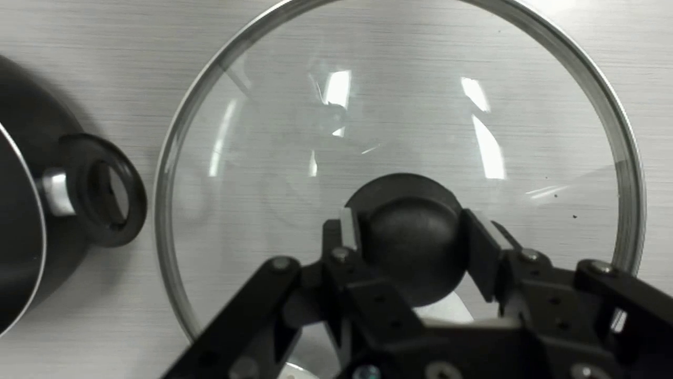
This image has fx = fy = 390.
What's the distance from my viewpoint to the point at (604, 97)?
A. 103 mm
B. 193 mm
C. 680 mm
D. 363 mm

B

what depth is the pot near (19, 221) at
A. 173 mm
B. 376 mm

B

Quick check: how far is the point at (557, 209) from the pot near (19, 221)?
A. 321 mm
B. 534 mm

B

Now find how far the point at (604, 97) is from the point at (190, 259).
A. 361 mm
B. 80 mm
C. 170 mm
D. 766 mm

A

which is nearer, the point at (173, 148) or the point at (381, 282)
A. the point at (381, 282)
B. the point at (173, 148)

A

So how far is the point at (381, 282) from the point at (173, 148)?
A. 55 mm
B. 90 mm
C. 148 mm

C

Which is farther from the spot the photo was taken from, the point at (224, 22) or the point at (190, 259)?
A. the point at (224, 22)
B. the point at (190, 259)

B

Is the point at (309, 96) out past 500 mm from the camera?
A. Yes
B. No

B

